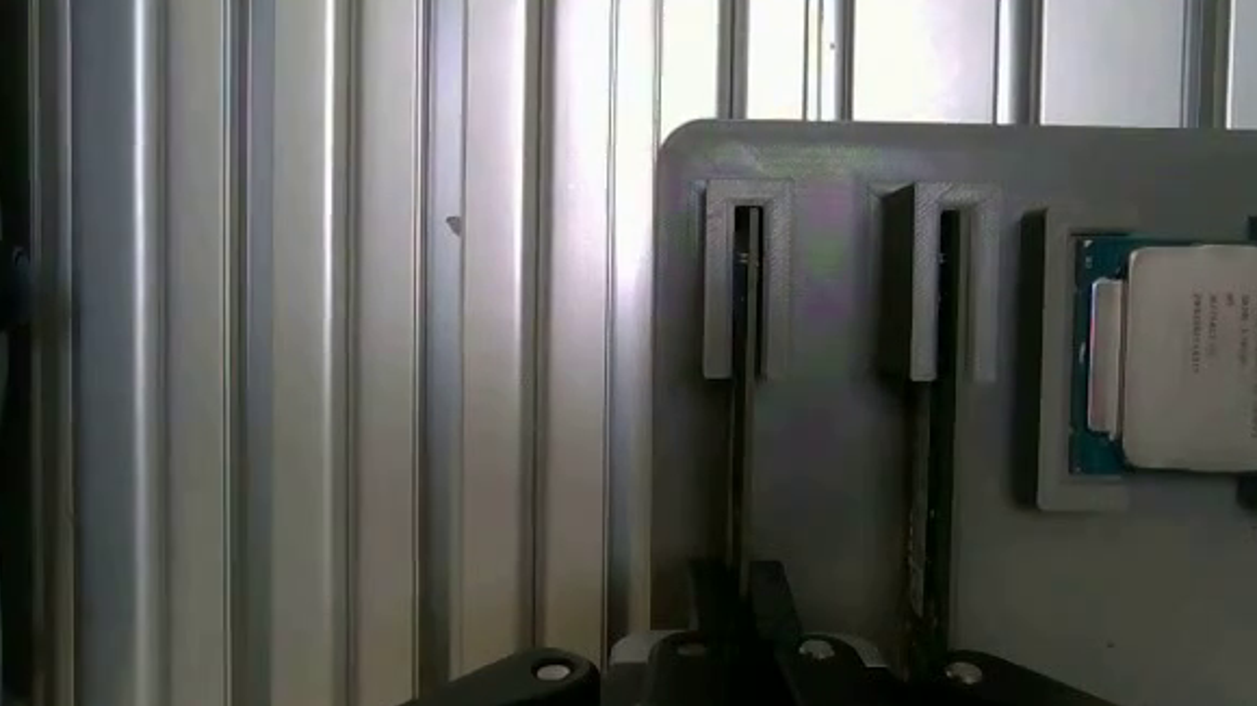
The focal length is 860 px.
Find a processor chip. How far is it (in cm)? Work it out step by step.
Location: (1206, 360)
Endpoints: (1221, 470), (1228, 245)
Apparent size = sqrt((1228 - 1221)^2 + (470 - 245)^2) = 225 px
Real size: about 4.2 cm
Distance from the camera = focal length * real size / apparent size = 860 * 4.2 / 225 = 16.1 cm
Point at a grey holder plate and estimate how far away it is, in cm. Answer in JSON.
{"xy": [833, 492], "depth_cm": 17.2}
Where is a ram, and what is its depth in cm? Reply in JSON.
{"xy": [740, 438], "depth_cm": 16.6}
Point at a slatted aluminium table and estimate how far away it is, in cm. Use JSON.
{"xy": [365, 343], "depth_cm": 17.9}
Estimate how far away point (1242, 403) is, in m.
0.16
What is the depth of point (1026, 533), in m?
0.17
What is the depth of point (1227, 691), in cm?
17.4
